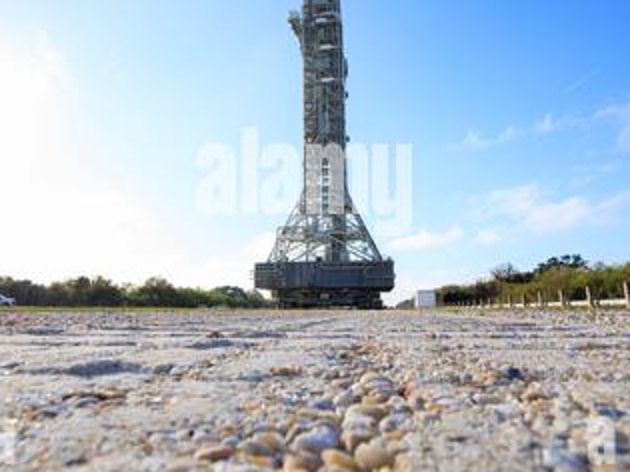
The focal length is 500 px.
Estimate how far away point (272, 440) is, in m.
4.50
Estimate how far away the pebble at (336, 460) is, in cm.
403.1
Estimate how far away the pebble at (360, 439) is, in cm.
461.8
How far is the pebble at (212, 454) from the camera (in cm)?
412.1
